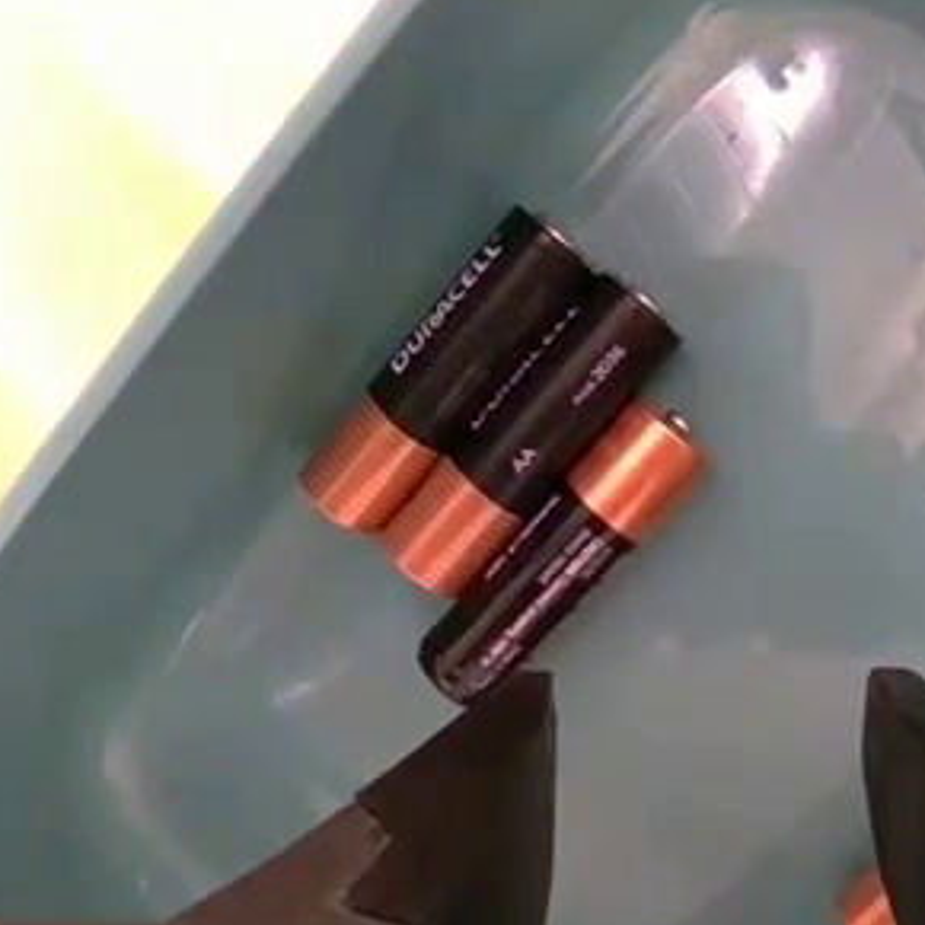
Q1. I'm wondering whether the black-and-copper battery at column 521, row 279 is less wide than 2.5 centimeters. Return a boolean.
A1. true

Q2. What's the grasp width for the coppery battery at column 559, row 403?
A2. about 1.4 centimeters

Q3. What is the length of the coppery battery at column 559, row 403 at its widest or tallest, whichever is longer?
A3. about 4.9 centimeters

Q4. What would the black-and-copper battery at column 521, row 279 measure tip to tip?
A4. about 5.0 centimeters

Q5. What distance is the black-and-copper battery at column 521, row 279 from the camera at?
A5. about 13.5 centimeters

